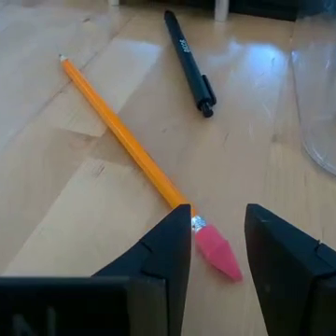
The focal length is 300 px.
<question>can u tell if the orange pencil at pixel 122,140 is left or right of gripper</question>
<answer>left</answer>
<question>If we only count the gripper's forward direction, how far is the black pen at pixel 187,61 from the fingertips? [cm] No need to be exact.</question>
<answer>about 13 cm</answer>
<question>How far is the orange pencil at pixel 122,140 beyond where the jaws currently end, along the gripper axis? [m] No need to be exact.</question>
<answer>about 0.07 m</answer>
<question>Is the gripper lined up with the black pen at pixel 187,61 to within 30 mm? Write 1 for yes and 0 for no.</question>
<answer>0</answer>
